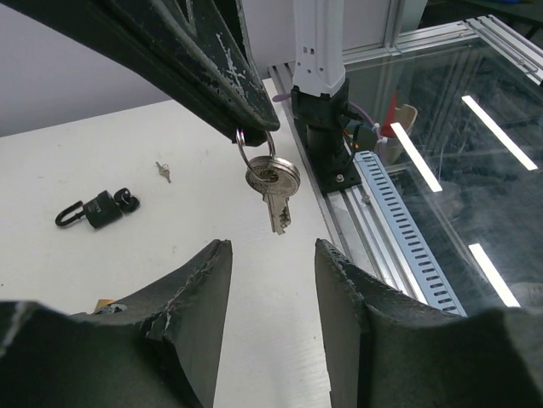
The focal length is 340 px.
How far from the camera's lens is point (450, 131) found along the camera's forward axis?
1.999 feet

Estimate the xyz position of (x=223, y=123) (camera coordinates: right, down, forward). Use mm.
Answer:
(-14, -24, 102)

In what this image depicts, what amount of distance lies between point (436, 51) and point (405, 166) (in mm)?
385

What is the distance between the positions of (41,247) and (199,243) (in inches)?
10.58

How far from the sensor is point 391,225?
1.645 feet

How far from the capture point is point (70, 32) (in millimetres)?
90

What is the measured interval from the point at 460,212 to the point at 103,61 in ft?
2.454

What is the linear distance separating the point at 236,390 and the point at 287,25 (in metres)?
0.713

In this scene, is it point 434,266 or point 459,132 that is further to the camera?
point 459,132

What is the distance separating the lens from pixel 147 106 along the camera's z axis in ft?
2.470

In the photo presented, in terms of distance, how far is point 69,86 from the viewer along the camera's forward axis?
0.736 m

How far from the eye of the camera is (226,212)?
548mm

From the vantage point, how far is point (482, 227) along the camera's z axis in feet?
1.588

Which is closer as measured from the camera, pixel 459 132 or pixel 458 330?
pixel 458 330

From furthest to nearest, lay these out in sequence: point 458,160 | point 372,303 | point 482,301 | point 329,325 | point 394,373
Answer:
1. point 458,160
2. point 482,301
3. point 329,325
4. point 372,303
5. point 394,373

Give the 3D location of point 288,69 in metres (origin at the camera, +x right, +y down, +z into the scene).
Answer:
(0.040, -0.316, 0.789)

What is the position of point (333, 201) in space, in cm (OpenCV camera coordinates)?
(10.1, -0.3, 54.1)

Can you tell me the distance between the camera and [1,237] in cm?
56.6

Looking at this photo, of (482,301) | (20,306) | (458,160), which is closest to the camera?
(20,306)

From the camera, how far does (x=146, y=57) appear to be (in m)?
0.092

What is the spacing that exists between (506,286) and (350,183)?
257mm

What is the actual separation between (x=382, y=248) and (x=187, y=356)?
0.442 metres

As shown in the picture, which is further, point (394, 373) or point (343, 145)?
point (343, 145)
